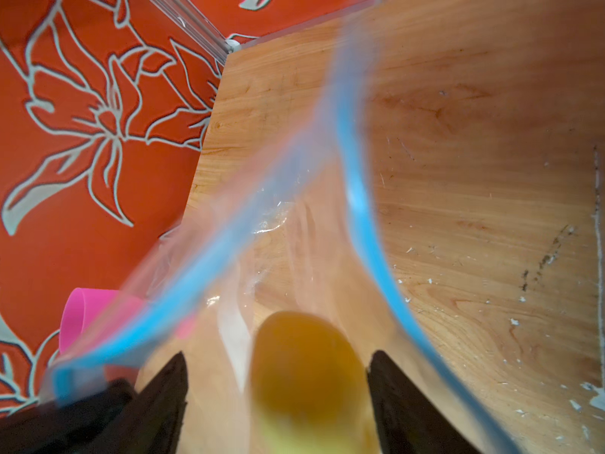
Camera distance of the spot at pixel <62, 88>? Reply in plain English.

The depth of the spot at pixel <62, 88> is 0.358 m.

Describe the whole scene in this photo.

A clear plastic bag with blue edging is held open close to the camera, with a yellow-orange object and dark gripper fingers near the bottom. Behind it is a worn wooden surface. An orange-red covering with a pale floral pattern and a bright pink object are on the left.

If I drew a straight line from the point at <361, 204> to the spot at pixel <440, 394>, how long would it be? Reply in plain English.

distance from the point at <361, 204> to the spot at pixel <440, 394> is roughly 0.186 m

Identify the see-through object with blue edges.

It looks like a clear plastic bag, held open.

Can you tell me whether the spot at pixel <89, 165> or the spot at pixel <369, 215> is closer to the camera? Reply in plain English.

Between the spot at pixel <89, 165> and the spot at pixel <369, 215>, the one that comes first in depth is the spot at pixel <369, 215>.

Which lies at a shorter distance from the camera: the spot at pixel <578, 276> or the point at <361, 204>? Reply in plain English.

Of the spot at pixel <578, 276> and the point at <361, 204>, the one in front from the camera's view is the spot at pixel <578, 276>.

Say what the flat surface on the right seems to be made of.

It seems to be made of wood, or something with a wood-grain finish.

